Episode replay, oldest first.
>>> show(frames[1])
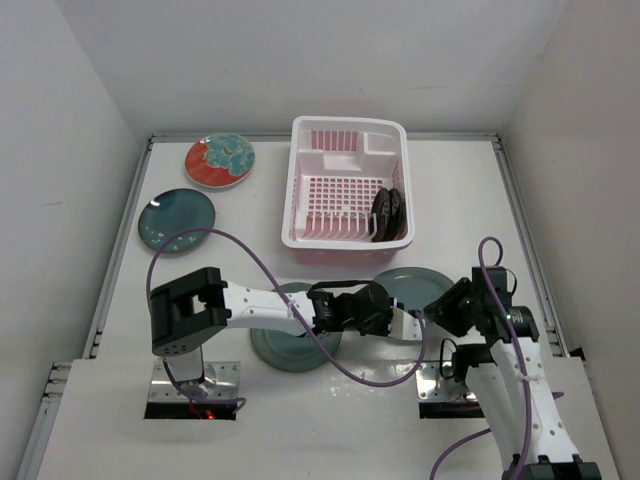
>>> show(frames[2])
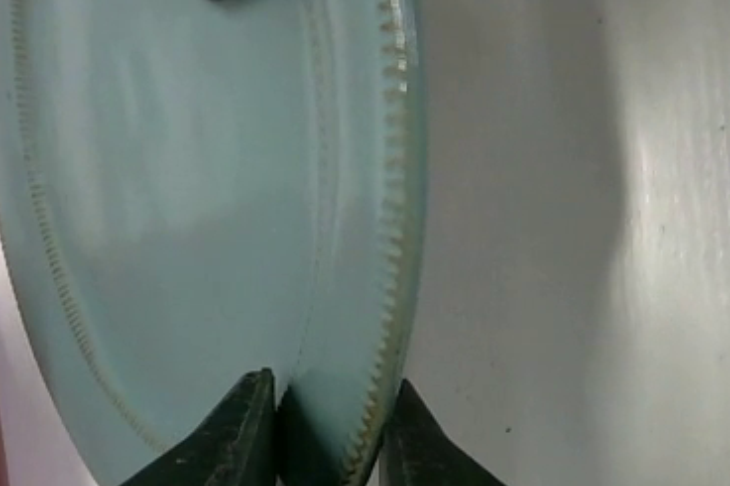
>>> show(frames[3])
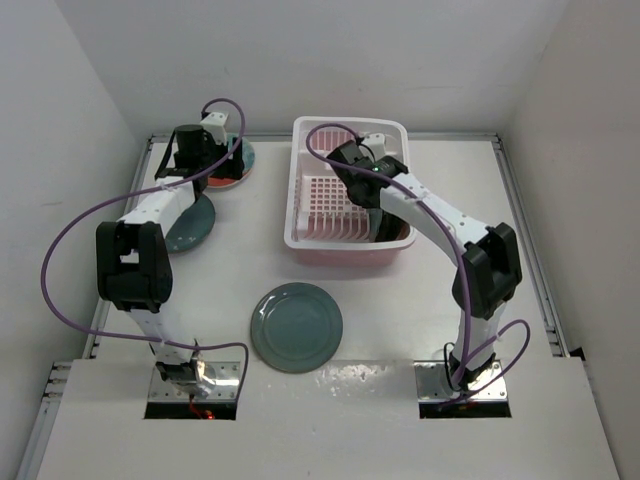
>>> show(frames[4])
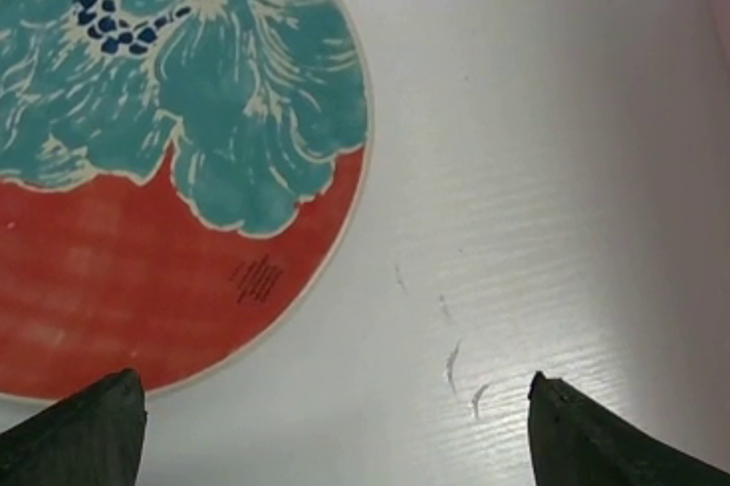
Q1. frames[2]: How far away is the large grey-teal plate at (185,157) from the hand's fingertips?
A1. Approximately 6.9 centimetres.

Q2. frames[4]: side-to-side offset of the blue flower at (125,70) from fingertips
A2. 9.0 centimetres left.

